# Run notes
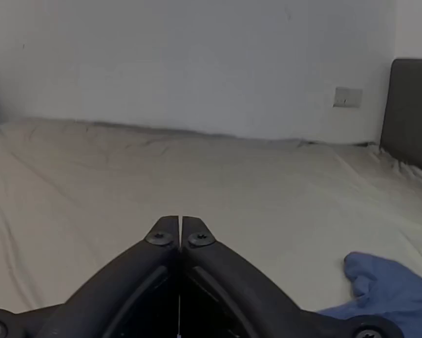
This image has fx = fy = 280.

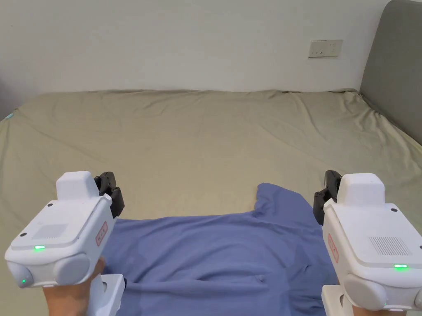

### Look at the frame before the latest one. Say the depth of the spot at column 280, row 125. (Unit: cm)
roughly 139 centimetres

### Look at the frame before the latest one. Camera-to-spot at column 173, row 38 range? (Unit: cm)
roughly 119 centimetres

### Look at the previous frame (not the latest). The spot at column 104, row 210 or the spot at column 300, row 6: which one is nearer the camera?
the spot at column 104, row 210

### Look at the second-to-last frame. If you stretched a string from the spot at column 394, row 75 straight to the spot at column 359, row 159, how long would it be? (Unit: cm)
roughly 52 centimetres

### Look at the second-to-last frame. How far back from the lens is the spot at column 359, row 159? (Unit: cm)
roughly 123 centimetres

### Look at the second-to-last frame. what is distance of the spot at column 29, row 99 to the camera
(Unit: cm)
roughly 126 centimetres

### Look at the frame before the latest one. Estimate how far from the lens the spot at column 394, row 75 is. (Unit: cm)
roughly 125 centimetres

